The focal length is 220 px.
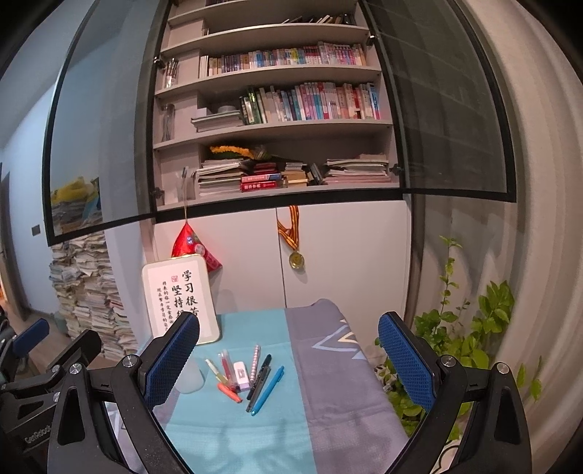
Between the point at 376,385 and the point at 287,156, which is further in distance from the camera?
the point at 287,156

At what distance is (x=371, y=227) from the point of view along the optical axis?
0.826 m

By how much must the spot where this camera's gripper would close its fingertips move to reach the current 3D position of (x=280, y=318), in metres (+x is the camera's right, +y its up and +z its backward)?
(-0.030, -0.172, -0.522)

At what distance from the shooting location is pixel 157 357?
0.068m

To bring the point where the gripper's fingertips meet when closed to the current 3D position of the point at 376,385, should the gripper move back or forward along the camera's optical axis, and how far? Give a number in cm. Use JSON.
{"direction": "forward", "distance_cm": 22.4}

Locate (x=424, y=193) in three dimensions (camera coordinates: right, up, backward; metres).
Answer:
(0.479, 0.198, -0.679)

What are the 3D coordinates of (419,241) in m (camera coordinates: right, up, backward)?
(0.553, 0.034, -0.847)

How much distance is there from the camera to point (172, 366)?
2.94 inches

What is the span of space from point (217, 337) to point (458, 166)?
0.893 m

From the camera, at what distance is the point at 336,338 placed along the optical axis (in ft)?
1.737

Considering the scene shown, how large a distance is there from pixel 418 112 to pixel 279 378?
101.1cm

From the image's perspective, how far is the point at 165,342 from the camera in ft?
0.256

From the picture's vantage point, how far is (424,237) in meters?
0.844

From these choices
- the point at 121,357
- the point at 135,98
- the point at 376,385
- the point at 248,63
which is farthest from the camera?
the point at 121,357

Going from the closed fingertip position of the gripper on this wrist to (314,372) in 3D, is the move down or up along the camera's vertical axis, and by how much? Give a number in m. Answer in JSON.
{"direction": "down", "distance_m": 0.223}

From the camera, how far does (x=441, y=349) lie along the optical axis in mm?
496

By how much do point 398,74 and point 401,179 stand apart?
48.7cm

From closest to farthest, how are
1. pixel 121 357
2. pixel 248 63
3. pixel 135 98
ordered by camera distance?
pixel 135 98, pixel 248 63, pixel 121 357

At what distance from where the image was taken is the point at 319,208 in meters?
0.807

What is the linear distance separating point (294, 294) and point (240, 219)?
0.359 m

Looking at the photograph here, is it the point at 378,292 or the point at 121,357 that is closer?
the point at 378,292

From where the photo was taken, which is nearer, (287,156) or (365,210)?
(365,210)

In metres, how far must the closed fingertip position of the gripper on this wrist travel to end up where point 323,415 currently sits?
0.310

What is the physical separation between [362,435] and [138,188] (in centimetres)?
100.2

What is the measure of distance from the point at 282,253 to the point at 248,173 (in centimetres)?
36.6

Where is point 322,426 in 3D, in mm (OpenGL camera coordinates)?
(54, -292, -282)

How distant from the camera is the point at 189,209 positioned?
819mm
